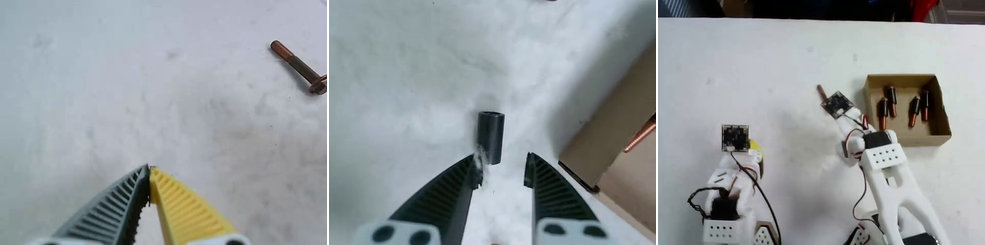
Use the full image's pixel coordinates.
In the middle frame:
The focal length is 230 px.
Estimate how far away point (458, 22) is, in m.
0.155
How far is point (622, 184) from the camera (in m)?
0.171
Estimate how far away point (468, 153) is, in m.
0.169
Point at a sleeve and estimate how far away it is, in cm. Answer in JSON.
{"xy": [490, 137], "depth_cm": 15.2}
